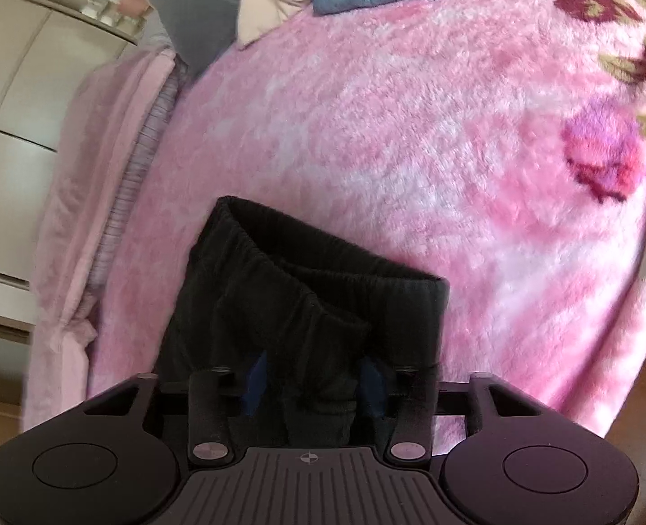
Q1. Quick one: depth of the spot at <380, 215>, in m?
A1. Roughly 0.188 meters.

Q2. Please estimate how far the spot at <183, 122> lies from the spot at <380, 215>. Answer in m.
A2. It's about 0.531 meters.

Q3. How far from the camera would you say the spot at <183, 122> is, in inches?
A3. It's roughly 22.0 inches from the lens.

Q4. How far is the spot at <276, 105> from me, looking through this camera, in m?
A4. I'd estimate 0.320 meters.

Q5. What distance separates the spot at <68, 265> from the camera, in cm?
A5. Approximately 59.2 centimeters.

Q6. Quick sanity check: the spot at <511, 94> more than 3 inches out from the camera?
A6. Yep

